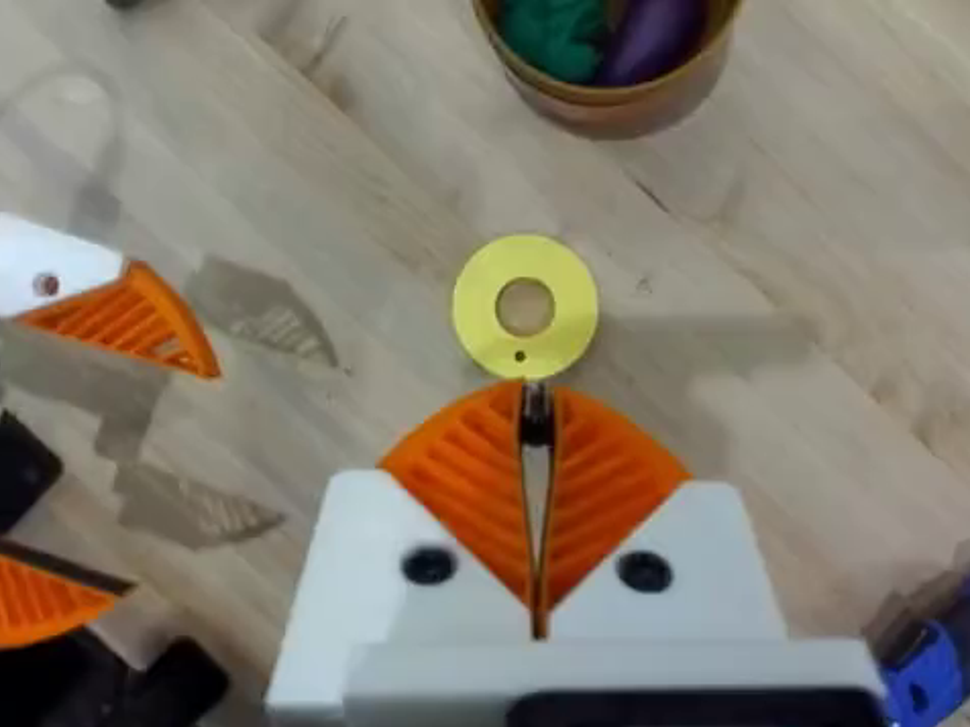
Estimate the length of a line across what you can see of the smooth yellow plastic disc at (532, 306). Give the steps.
True span ≈ 8.8 cm
Endpoints: (453, 306), (598, 306)
Span in pixels = 598 − 453 = 145 px
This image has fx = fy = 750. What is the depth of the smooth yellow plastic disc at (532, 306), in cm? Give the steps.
Depth = focal length × true span / span in pixels = 750 × 8.8 / 145 = 45.5 cm
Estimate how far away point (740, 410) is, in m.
0.470
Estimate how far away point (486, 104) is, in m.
0.461
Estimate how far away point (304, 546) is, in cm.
48.1
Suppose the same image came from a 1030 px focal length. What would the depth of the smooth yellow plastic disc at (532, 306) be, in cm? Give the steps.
Depth = focal length × true span / span in pixels = 1030 × 8.8 / 145 = 62.5 cm
